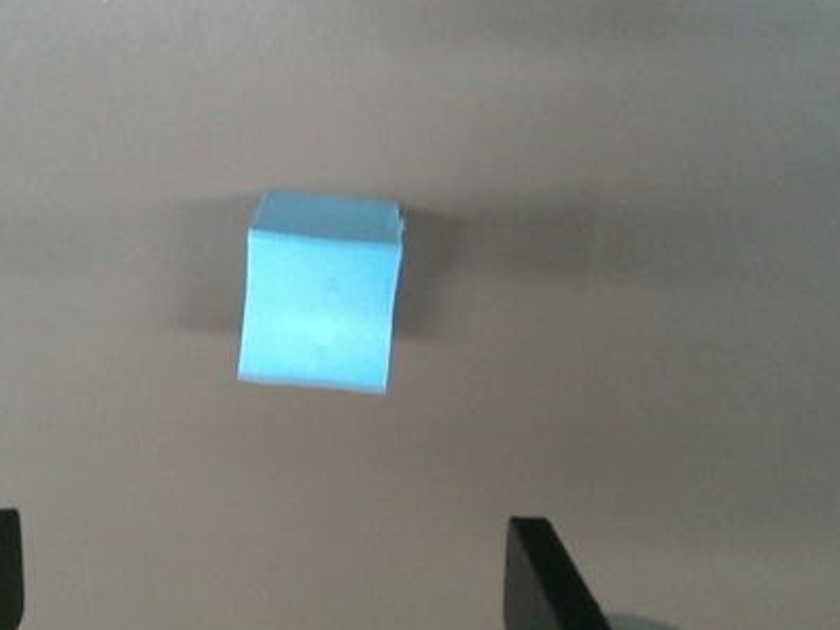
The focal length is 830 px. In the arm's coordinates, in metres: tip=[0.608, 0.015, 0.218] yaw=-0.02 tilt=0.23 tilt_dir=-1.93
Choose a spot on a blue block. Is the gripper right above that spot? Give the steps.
Blue block: pixel (321, 300)
Where the gripper would land: (320, 293)
Offset right in the picture: about 0.000 m
Offset up in the picture: about -0.003 m
Picture right, in the arm's axes = (cos(yaw), sin(yaw)) = (cos(-0.02), sin(-0.02)) = (1.000, -0.020)
Picture up, in the arm's axes = (-sin(yaw), cos(yaw)) = (0.020, 1.000)
Move = offset right * picture right + offset up * picture up = 0.000 * (1.000, -0.020) + (-0.003) * (0.020, 1.000) = (0.000, -0.003) m
Goal = tip + move = (0.608, 0.015) + (0.000, -0.003) = (0.608, 0.012) m
Distance to move = sqrt(0.000^2 + (-0.003)^2) = 0.003 m
Lined up (within 0.02 m)? 0.003 < 0.02, so yes
